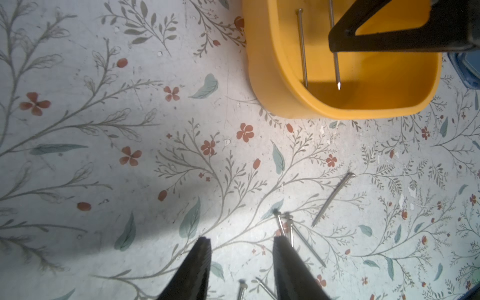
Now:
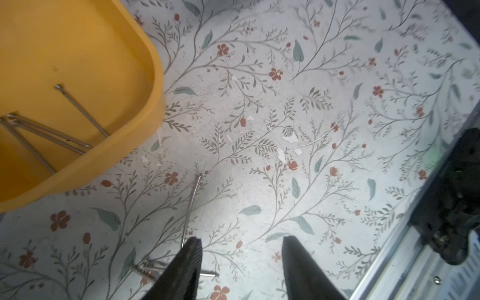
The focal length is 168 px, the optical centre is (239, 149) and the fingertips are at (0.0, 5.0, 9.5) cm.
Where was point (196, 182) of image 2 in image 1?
[344, 178]
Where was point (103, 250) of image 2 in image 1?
[263, 184]
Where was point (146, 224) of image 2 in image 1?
[299, 185]
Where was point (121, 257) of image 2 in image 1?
[271, 199]
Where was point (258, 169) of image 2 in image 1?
[384, 200]
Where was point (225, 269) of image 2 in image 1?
[331, 265]
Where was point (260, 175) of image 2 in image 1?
[383, 205]
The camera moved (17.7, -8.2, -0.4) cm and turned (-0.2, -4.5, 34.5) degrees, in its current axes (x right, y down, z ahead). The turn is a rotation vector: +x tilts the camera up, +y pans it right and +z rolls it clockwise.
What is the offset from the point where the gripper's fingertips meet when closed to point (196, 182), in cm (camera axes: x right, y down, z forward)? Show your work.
Match in image 1: (344, 178)
Lens distortion: small
Corrected for the turn = (344, 178) rotated by (0.2, 4.5, -34.5) degrees = (360, 107)
Shift in x = 360 - 196 = 164 px
Pixels from centre = 360 - 239 = 121 px
Depth = (focal length * move right - pixels from centre * move ahead) / shift = (168 * 17.7 - 121 * (-0.4)) / 164 = (2973.6 - (-48.4)) / 164 = 3022 / 164 = 18.4 cm
Right of the camera: about -4.8 cm
Down from the camera: about 3.4 cm
From the fingertips = (right, down, depth) - fingertips = (-4.8, 3.4, 18.4) - (0.0, 5.0, 9.5) = (-4.8, -1.6, 8.9) cm
Would closing now pinch that exact spot? no
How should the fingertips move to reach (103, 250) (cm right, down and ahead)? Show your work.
Match in image 1: (263, 184)
Lens distortion: small
Corrected for the turn = (263, 184) rotated by (0.2, 4.5, -34.5) degrees = (292, 160)
Shift in x = 292 - 103 = 189 px
Pixels from centre = 292 - 239 = 53 px
Depth = (focal length * move right - pixels from centre * move ahead) / shift = (168 * 17.7 - 53 * (-0.4)) / 189 = (2973.6 - (-21.2)) / 189 = 2994.8 / 189 = 15.8 cm
Right of the camera: about -12.8 cm
Down from the camera: about 8.9 cm
From the fingertips = (right, down, depth) - fingertips = (-12.8, 8.9, 15.8) - (0.0, 5.0, 9.5) = (-12.8, 3.9, 6.3) cm
Would closing now pinch that exact spot? no
